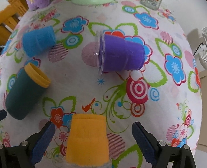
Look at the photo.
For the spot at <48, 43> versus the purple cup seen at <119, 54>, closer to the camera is the purple cup seen at <119, 54>.
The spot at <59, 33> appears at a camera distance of 23.0 centimetres.
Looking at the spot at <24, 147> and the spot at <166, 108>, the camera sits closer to the spot at <24, 147>.
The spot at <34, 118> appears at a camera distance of 17.0 centimetres.
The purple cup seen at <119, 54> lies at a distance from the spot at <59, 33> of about 19.4 centimetres.
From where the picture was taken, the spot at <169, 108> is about 18.0 centimetres away.
